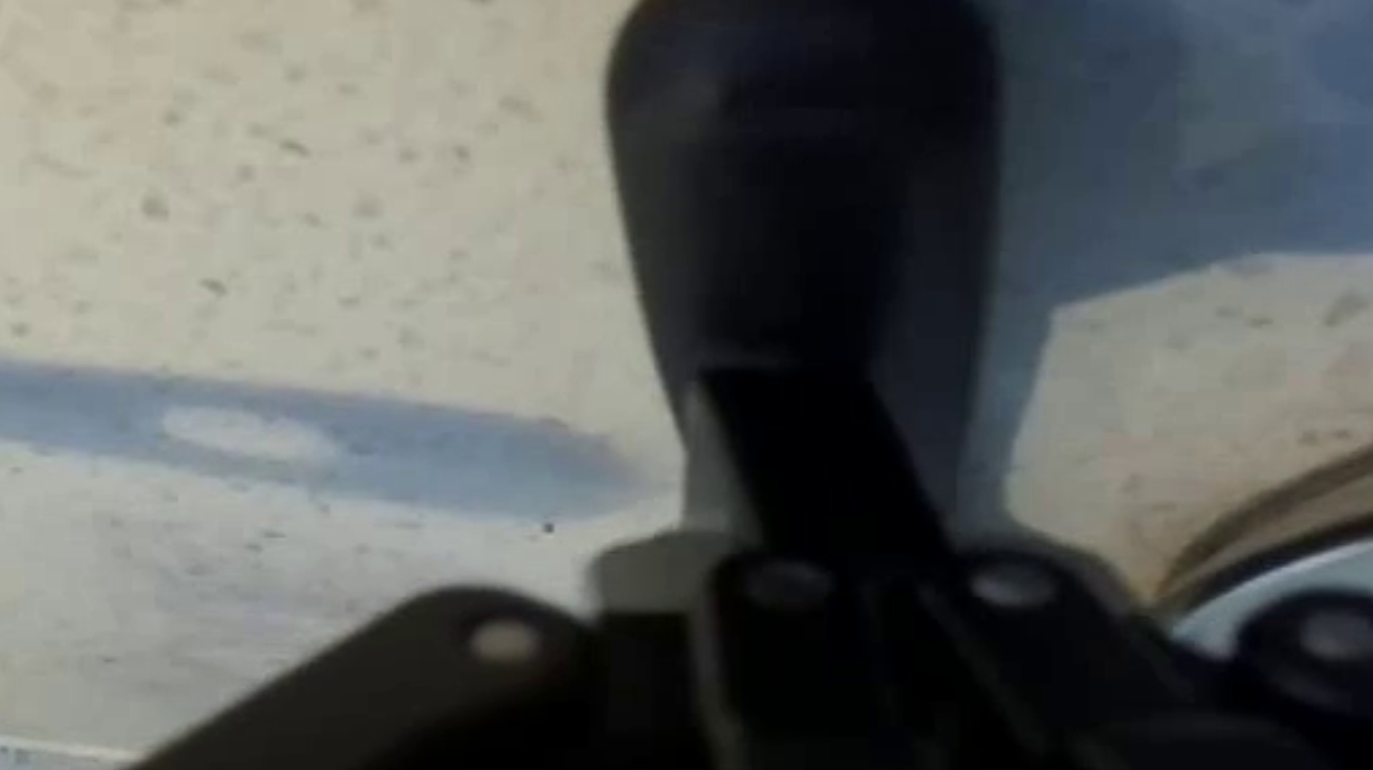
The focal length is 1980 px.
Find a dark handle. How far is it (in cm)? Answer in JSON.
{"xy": [795, 52], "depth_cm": 14.1}
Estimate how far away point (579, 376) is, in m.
0.215
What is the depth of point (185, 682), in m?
0.352
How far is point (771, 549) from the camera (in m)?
0.131
